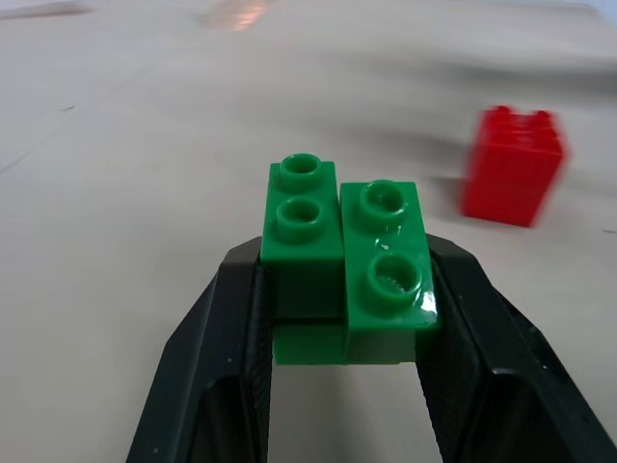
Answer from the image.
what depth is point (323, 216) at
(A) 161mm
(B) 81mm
B
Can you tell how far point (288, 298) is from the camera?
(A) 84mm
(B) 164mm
A
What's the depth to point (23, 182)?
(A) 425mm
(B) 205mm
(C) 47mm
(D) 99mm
B
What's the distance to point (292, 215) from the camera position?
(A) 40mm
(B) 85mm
B
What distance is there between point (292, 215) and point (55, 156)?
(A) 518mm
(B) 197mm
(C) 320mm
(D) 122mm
B
